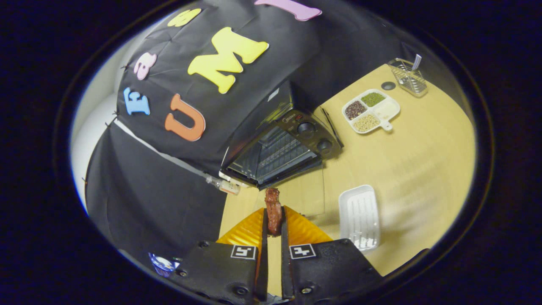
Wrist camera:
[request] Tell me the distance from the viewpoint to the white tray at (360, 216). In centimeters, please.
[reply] It's about 19.4 centimeters away.
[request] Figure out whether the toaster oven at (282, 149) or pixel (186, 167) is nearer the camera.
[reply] Should be the toaster oven at (282, 149).
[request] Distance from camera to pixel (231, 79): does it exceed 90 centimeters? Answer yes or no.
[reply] No
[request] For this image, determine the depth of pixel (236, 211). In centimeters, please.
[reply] It's 59.0 centimeters away.
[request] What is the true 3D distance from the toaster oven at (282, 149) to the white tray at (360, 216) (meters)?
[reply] Estimated: 0.350 meters.
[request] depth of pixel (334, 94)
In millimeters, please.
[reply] Roughly 533 millimeters.
